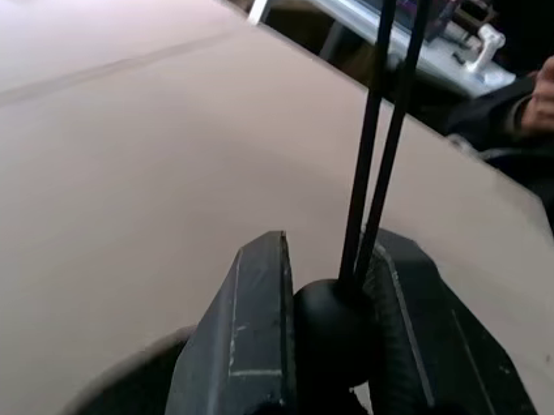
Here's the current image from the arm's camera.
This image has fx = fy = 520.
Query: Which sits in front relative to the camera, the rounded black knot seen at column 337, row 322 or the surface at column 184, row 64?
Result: The rounded black knot seen at column 337, row 322
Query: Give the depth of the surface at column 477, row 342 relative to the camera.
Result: About 2.7 inches
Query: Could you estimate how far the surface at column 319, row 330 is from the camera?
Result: About 3.0 inches
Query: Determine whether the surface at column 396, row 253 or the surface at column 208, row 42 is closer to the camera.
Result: The surface at column 396, row 253
